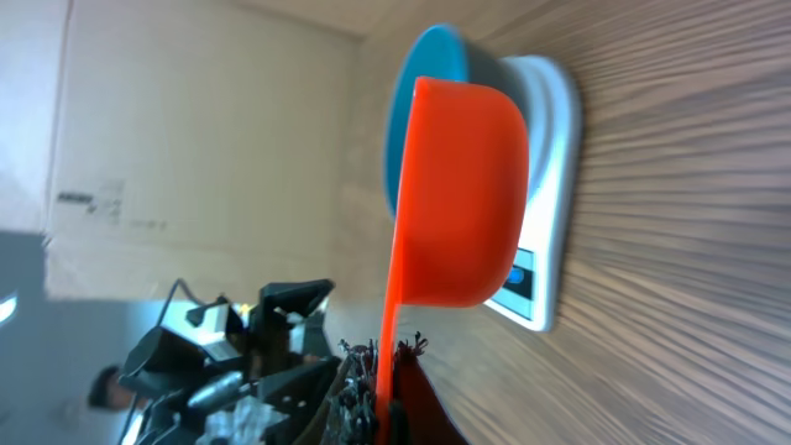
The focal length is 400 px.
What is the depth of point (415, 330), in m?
0.55
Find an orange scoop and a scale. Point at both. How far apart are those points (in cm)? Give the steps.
Orange scoop: pixel (462, 190), depth ≈ 9.2 cm
Scale: pixel (523, 300), depth ≈ 31.8 cm
Gap across the image ≈ 11.3 cm
Depth gap = 31.8 − 9.2 = 22.6 cm
Straight-line distance = √(gap across the image² + depth gap²) = √(11.3² + 22.6²) = 25.3 cm
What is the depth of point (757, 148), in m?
0.19
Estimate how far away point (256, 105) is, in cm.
99.0
